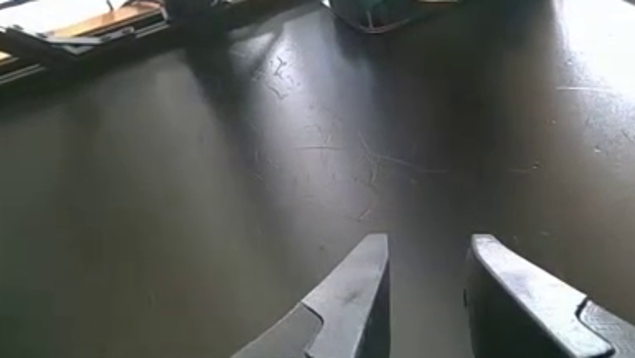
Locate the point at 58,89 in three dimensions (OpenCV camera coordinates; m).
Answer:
(-0.247, -0.086, 0.548)

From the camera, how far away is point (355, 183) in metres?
0.33

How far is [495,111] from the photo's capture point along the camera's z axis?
356 millimetres

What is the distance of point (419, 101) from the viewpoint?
38.8cm

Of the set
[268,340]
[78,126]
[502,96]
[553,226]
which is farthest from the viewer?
[78,126]

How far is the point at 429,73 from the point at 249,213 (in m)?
0.18

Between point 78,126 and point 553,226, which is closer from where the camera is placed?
point 553,226

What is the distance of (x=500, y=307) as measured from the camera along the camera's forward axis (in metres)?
0.08

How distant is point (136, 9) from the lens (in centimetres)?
65.0

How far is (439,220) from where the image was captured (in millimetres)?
291

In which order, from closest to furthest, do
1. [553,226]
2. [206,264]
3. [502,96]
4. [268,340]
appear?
[268,340]
[553,226]
[206,264]
[502,96]

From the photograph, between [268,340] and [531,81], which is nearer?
[268,340]

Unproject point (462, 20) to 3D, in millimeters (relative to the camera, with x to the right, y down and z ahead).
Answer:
(133, -145, 477)

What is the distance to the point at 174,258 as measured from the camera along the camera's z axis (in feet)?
1.05

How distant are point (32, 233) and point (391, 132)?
0.24 m

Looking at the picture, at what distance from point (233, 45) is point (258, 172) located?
223mm

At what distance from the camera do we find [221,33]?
0.57m

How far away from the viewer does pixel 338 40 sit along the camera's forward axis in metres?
0.50

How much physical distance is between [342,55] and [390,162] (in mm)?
169

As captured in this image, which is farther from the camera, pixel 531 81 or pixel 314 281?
pixel 531 81

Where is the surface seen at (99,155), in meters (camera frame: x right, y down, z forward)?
(-0.163, -0.018, 0.429)

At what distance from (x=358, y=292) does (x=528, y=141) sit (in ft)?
0.92

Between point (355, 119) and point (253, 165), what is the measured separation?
0.08 meters
